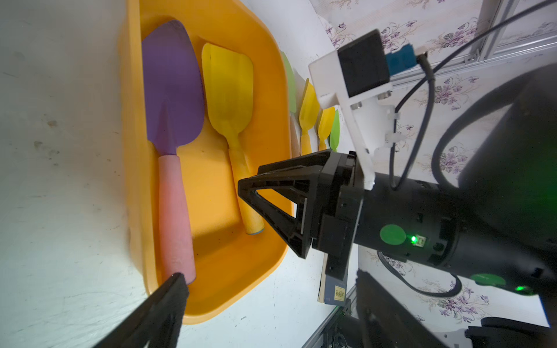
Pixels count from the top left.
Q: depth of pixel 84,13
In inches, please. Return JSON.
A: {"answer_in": 5.6}
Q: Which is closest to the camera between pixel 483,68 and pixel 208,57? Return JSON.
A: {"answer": "pixel 208,57"}
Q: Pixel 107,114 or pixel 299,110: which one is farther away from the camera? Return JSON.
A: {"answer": "pixel 299,110"}
